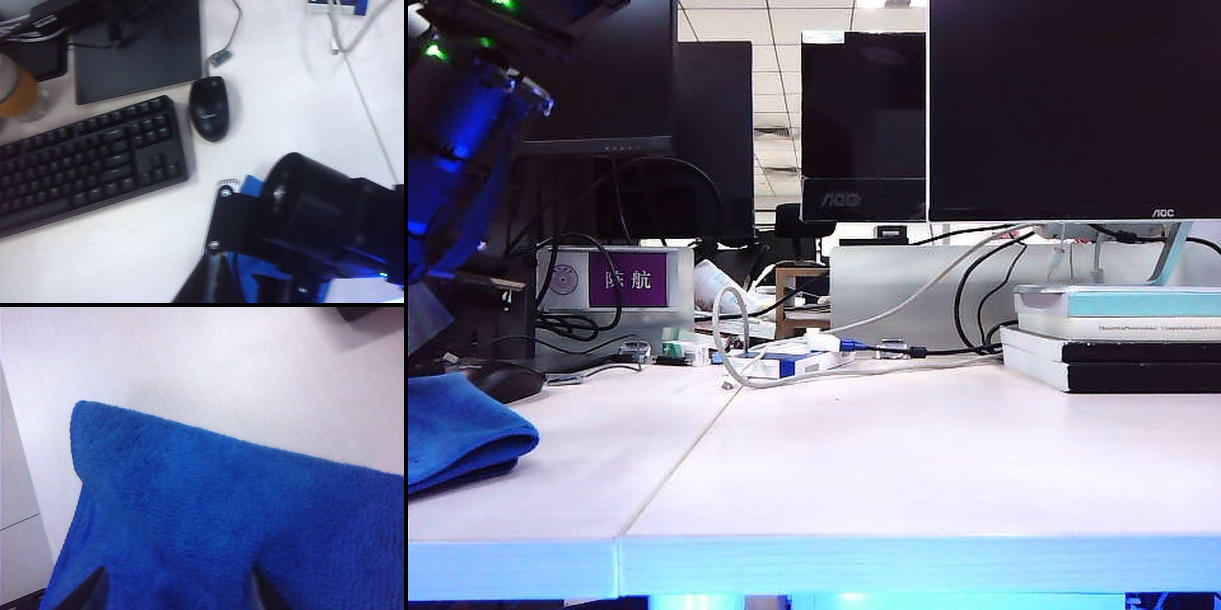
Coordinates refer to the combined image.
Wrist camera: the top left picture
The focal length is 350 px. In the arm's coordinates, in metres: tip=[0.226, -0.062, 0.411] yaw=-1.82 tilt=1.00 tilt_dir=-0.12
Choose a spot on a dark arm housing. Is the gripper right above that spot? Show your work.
Dark arm housing: at (356, 226)
Spot straight below the gripper: (288, 290)
Gap right in the picture ~ 0.050 m
Gap up in the picture ~ 0.030 m
Picture right, in the arm's axes = (cos(yaw), sin(yaw)) = (cos(-1.82), sin(-1.82)) = (-0.247, -0.969)
Picture up, in the arm's axes = (-sin(yaw), cos(yaw)) = (0.969, -0.247)
Move = gap right * picture right + gap up * picture up = 0.050 * (-0.247, -0.969) + 0.030 * (0.969, -0.247) = (0.017, -0.056) m
New position = tip + move = (0.226, -0.062) + (0.017, -0.056) = (0.243, -0.118) m
Length of the move = sqrt(0.017**2 + (-0.056)**2) = 0.059 m
Lined up (within 0.02 m)? 0.059 >= 0.02, so no
